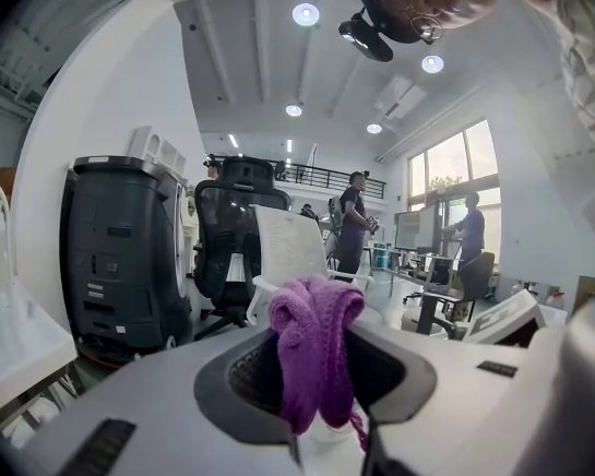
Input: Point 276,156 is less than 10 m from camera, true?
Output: Yes
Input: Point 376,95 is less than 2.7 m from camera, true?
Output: No
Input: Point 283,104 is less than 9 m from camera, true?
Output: Yes
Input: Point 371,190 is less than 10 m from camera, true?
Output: Yes
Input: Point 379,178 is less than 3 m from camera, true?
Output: No
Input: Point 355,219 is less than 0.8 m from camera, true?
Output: No
